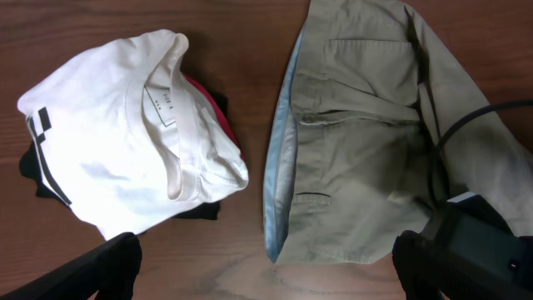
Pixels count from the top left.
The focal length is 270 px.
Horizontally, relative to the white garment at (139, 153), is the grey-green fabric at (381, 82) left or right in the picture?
right
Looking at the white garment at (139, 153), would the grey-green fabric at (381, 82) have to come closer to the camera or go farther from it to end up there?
closer
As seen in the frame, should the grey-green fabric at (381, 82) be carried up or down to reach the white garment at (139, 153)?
down
